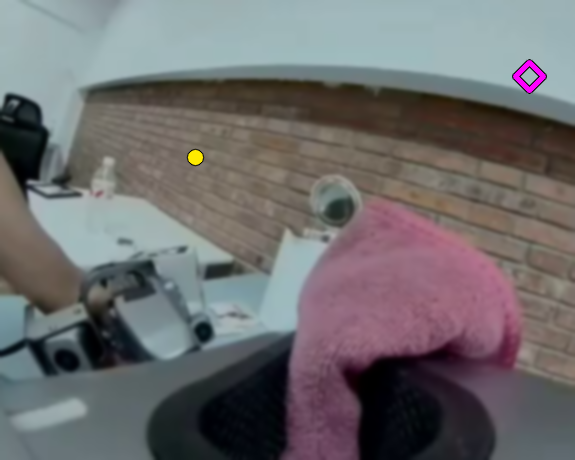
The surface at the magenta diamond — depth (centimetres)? 35.7
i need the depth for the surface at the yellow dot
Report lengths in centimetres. 115.4
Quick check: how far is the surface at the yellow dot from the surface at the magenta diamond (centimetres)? 123.8
